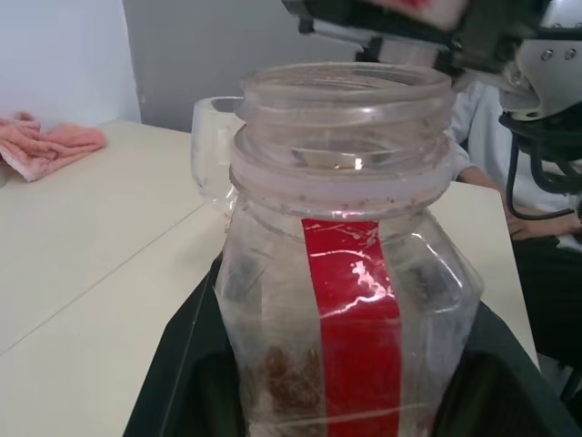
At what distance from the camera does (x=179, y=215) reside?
434mm

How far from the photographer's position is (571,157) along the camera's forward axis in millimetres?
211

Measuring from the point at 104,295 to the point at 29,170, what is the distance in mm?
293

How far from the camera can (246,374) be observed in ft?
0.202

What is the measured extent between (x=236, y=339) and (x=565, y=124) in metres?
0.228

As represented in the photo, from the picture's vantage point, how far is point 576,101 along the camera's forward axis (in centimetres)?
18.9

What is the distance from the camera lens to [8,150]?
1.563ft

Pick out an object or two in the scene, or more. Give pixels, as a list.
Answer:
- red strip (353,299)
- wine glass (211,147)

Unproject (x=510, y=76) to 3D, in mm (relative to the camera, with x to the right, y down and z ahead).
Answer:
(115, -75, 185)

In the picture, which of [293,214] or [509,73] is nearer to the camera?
[293,214]

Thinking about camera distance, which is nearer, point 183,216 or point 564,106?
point 564,106

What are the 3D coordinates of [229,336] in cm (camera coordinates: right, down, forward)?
(-1.1, 2.0, 6.2)

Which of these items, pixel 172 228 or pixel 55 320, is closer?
pixel 55 320

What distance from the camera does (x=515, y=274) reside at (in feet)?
1.191

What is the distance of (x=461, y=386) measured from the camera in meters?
0.063

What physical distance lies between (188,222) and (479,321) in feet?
1.269

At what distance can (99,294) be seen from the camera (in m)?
0.314
